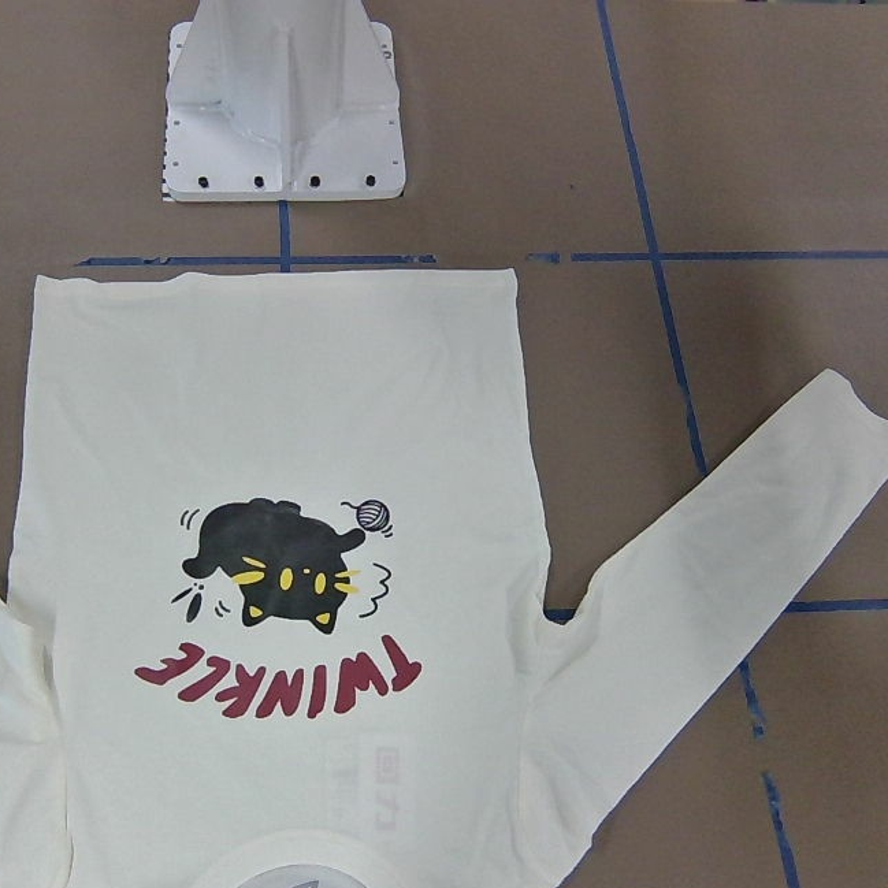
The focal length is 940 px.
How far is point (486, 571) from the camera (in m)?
0.863
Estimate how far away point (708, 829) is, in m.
0.778
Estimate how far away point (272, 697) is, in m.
0.806
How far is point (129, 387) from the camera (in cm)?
92.2
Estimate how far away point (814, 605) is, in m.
0.863
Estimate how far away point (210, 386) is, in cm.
92.6
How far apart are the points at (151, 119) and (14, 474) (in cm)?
45.9
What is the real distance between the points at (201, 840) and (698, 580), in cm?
49.5
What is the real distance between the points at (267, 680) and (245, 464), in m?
0.208
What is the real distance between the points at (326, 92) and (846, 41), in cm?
68.8
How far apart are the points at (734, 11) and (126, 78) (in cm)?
76.2
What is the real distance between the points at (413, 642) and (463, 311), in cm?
35.7
